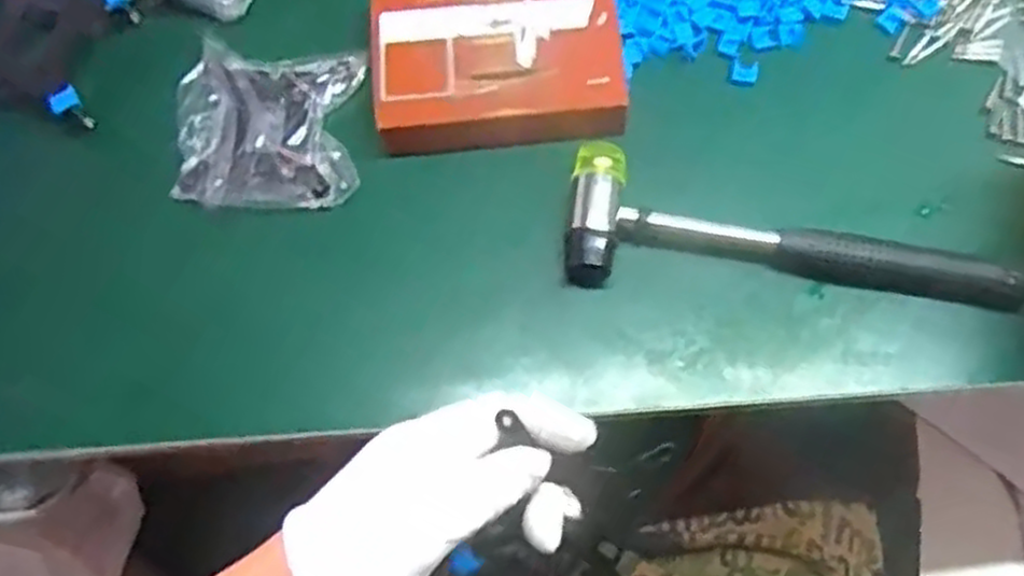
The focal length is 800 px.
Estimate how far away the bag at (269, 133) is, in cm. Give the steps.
Opposite edges: (178, 84), (362, 84)
Actual span ≈ 10.7 cm
Apparent span = 362 − 178 = 184 px
Depth = focal length × actual span ÷ apparent span = 800 × 10.7 ÷ 184 = 46.5 cm
